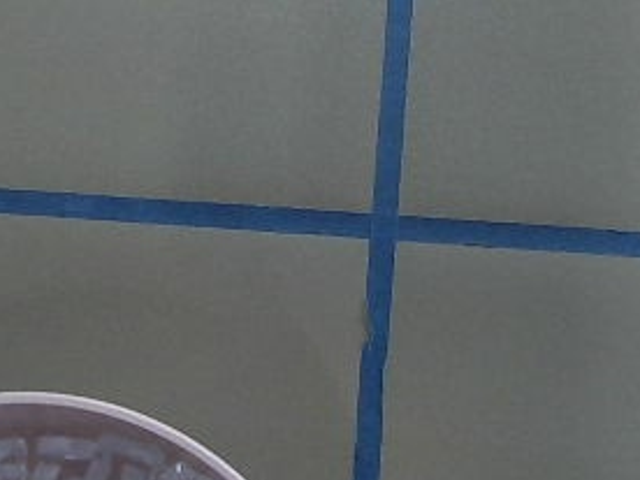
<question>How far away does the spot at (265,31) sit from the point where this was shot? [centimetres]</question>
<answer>Approximately 43.3 centimetres.</answer>
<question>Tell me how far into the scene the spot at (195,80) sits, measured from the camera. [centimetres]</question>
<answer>Approximately 43.2 centimetres.</answer>
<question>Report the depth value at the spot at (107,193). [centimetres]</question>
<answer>Approximately 42.7 centimetres.</answer>
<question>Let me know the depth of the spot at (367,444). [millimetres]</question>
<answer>Approximately 411 millimetres.</answer>
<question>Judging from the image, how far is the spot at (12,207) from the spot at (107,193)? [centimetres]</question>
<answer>Approximately 3.9 centimetres.</answer>
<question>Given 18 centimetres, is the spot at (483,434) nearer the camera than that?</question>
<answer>No.</answer>
